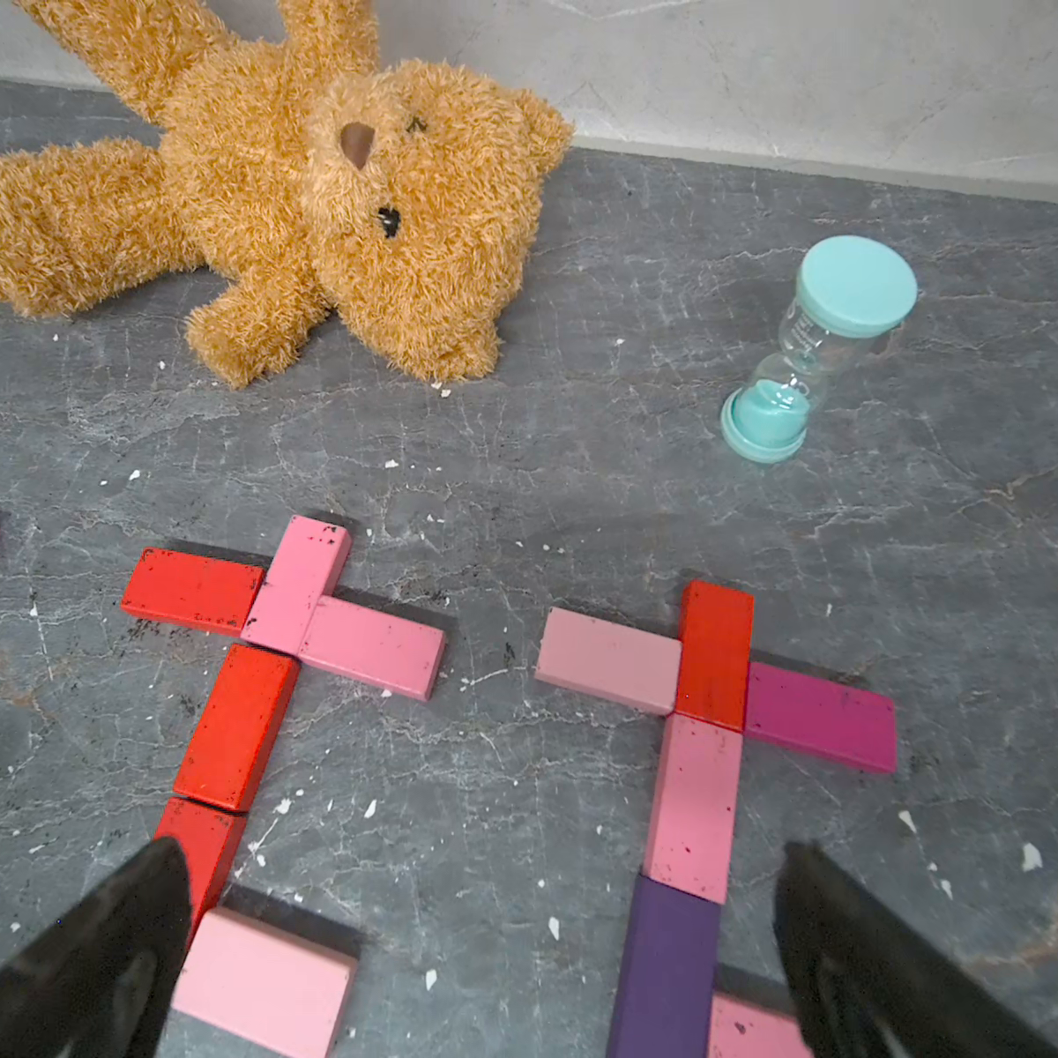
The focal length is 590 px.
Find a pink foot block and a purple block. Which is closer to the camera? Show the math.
Pink foot block: pixel (835, 721), depth: about 24.8 cm
Purple block: pixel (665, 994), depth: about 21.1 cm
Comparison: 21.1 < 24.8
Closer: purple block
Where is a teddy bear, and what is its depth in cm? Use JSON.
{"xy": [347, 182], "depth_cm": 26.5}
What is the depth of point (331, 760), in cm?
25.9
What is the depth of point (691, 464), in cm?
31.4
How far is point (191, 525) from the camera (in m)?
0.30
